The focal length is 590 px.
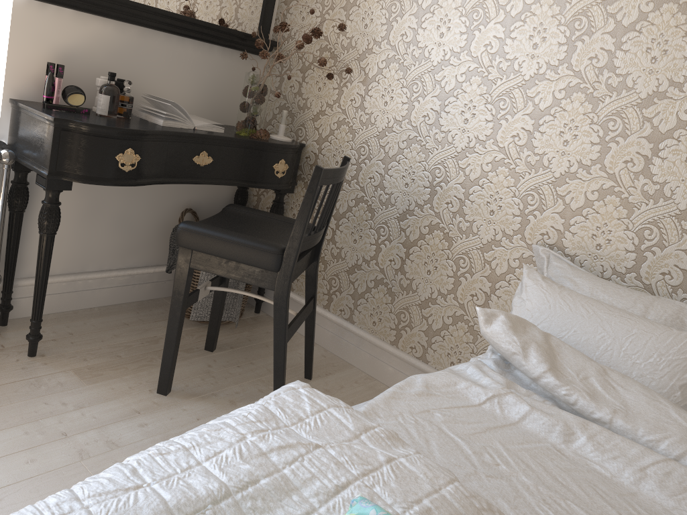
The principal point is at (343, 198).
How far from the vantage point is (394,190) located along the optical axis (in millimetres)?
2329

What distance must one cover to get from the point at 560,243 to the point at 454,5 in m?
0.93

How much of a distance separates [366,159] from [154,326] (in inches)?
43.3

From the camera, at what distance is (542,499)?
1.01m

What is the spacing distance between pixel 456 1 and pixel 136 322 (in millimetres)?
1774

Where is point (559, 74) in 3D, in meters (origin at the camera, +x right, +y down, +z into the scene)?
(0.70, -0.40, 1.91)

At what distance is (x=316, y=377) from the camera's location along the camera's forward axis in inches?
89.9

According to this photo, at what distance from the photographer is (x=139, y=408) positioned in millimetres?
1842

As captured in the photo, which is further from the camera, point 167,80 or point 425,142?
point 167,80

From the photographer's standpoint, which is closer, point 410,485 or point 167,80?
point 410,485

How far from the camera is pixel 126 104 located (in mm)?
2157

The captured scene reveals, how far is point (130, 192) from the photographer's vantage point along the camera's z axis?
96.9 inches

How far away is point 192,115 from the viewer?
2.48 meters

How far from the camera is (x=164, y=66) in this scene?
2420mm

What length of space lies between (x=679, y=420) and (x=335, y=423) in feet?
2.52

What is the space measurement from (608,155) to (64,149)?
1685 millimetres

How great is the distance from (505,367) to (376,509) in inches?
34.6

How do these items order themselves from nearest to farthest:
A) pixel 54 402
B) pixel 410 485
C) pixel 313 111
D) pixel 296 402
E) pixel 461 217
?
pixel 410 485 < pixel 296 402 < pixel 54 402 < pixel 461 217 < pixel 313 111

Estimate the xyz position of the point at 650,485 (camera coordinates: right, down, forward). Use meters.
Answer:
(0.57, 0.53, 1.09)

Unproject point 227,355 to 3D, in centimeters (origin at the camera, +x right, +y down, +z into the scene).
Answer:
(-45, 61, 231)

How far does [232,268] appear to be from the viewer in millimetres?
1828

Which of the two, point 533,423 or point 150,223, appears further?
point 150,223

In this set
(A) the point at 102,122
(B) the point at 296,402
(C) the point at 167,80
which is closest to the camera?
(B) the point at 296,402
